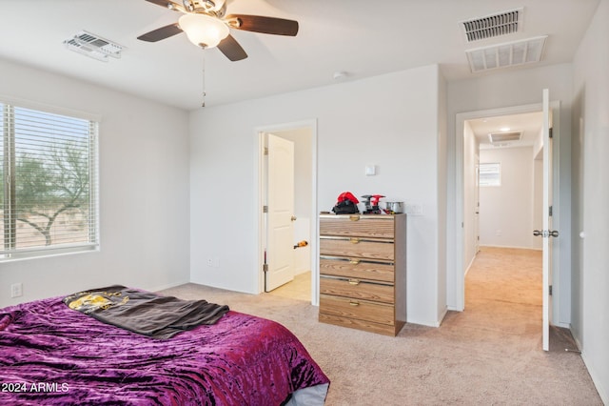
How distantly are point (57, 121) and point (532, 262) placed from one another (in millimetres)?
7677

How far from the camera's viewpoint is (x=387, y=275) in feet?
9.68

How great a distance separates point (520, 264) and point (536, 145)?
2982 mm

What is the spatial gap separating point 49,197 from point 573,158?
5.00 meters

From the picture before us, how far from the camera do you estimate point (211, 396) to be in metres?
1.26

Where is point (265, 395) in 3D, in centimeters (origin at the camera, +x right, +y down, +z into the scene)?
(-18, 86, 151)

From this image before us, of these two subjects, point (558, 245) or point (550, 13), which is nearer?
point (550, 13)

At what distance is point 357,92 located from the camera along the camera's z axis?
140 inches

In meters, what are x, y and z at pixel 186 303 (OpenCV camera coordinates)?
(-0.72, 0.62, 2.06)

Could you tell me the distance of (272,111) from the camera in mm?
4129

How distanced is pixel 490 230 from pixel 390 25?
300 inches

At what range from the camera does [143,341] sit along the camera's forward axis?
5.12 ft

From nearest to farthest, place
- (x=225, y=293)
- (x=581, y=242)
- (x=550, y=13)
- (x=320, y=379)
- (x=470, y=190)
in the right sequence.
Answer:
(x=320, y=379), (x=550, y=13), (x=581, y=242), (x=225, y=293), (x=470, y=190)

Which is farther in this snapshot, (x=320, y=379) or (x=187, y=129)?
(x=187, y=129)

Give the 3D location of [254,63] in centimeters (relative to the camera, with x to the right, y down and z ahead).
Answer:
(-47, -130, 314)

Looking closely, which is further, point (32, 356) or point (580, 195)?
point (580, 195)

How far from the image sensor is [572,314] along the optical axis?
9.98ft

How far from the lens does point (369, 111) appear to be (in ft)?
11.4

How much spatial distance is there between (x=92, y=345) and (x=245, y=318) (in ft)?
2.35

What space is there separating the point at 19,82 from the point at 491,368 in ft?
15.3

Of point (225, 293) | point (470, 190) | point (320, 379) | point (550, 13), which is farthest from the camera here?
point (470, 190)

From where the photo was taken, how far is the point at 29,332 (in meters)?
1.68

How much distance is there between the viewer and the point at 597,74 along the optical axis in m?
2.25
